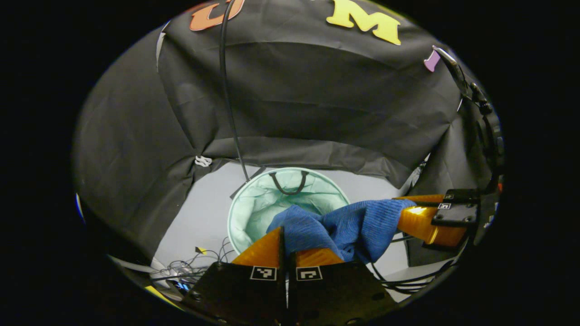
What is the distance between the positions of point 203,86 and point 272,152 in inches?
23.45

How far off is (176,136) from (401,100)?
47.70 inches

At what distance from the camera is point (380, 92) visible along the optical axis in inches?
18.38

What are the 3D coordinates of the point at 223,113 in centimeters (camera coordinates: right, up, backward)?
(-34.9, 31.9, -66.0)

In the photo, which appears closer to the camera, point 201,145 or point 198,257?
point 198,257

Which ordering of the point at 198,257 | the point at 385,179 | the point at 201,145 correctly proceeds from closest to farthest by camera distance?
1. the point at 198,257
2. the point at 201,145
3. the point at 385,179

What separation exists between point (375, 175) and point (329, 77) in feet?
2.837

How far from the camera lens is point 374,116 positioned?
0.588m

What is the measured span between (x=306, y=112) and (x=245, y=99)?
0.286 meters

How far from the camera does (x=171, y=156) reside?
0.668 m

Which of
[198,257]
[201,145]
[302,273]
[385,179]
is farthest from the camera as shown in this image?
[385,179]

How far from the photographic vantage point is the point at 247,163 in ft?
3.195

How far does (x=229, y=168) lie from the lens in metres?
0.982

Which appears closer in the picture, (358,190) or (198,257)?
(198,257)

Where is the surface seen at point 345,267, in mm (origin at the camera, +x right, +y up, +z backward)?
(34, -71, -63)

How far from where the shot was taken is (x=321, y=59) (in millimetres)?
383

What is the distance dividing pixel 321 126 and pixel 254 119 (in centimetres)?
33.0

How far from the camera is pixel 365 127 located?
654 millimetres

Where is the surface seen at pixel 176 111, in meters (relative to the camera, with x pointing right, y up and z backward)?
(-0.615, 0.341, -0.545)

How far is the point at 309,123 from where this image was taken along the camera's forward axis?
26.59 inches

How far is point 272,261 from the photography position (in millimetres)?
79

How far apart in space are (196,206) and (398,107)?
1.322m
